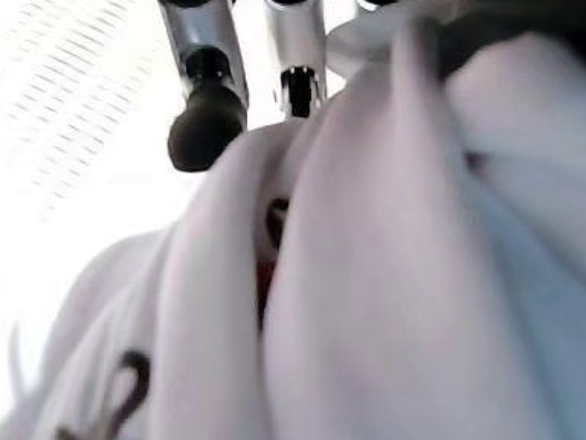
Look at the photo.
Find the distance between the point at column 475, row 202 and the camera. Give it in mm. 68 mm
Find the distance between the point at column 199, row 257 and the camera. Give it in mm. 84 mm
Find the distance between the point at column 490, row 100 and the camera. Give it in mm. 68 mm
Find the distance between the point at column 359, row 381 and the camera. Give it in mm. 66 mm
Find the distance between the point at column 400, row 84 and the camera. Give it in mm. 81 mm
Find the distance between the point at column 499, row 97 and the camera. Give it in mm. 67 mm
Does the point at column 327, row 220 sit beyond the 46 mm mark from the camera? Yes
